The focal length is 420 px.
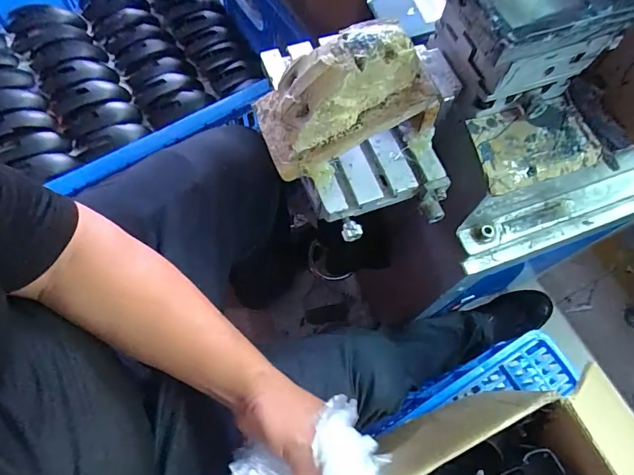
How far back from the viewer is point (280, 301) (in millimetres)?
1015

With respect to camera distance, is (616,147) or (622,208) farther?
(622,208)

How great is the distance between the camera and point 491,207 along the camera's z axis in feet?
1.568

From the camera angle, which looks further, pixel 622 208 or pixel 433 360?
pixel 433 360

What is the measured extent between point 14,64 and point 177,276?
1.819 ft

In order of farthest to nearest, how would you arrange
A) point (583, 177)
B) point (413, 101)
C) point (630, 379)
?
point (630, 379)
point (583, 177)
point (413, 101)

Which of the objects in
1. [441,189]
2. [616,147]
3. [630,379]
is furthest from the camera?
[630,379]

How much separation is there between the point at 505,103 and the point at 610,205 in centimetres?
24.9

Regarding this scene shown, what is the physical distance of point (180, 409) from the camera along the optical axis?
45.9 centimetres

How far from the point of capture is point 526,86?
1.227 ft

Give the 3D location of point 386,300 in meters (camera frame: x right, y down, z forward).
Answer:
(0.152, 0.138, 0.903)

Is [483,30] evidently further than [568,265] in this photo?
No

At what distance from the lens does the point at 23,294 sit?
35.4cm

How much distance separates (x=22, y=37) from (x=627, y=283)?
58.98 inches

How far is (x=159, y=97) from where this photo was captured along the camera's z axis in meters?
0.704

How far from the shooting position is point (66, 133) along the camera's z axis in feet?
2.176

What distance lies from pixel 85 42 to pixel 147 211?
0.417 m

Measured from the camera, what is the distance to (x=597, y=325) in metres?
1.133

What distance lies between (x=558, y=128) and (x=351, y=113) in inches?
8.17

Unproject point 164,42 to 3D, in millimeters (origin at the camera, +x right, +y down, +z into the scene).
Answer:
(-265, -339, 734)

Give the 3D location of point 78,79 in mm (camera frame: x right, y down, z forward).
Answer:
(-385, -256, 682)

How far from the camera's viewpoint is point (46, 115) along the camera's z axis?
2.174ft

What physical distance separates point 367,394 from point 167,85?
579mm
